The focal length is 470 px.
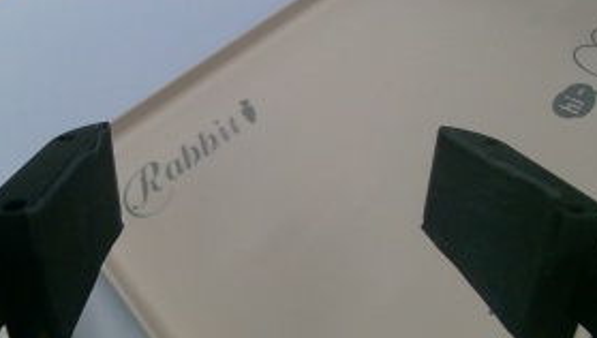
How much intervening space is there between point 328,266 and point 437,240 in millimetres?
129

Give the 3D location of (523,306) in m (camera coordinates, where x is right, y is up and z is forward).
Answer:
(0.039, -0.024, 0.086)

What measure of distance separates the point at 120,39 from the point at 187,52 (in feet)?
0.19

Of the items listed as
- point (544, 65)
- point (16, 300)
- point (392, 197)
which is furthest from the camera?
point (544, 65)

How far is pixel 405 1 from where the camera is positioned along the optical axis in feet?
1.14

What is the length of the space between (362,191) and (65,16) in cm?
28.4

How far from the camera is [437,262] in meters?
0.24

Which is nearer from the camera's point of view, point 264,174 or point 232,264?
point 232,264

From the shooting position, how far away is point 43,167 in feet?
0.26

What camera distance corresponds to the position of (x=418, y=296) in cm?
22.7

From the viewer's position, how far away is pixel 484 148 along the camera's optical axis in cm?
9.9

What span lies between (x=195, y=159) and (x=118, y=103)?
0.08 meters

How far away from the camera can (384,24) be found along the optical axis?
1.095 ft

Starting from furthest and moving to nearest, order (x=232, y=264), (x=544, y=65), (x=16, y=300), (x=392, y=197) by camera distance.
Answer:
(x=544, y=65)
(x=392, y=197)
(x=232, y=264)
(x=16, y=300)

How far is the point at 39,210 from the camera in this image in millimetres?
70

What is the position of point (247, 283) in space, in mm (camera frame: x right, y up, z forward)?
(-26, -57, 230)

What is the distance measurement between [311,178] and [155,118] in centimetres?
10.9

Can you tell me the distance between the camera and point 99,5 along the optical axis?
14.43 inches

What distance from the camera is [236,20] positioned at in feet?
1.15

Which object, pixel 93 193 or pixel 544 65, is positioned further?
pixel 544 65

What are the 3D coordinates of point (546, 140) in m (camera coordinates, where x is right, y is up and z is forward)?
(0.136, 0.016, 0.275)

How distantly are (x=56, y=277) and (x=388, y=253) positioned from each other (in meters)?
0.19

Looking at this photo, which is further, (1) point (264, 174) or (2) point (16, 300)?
(1) point (264, 174)
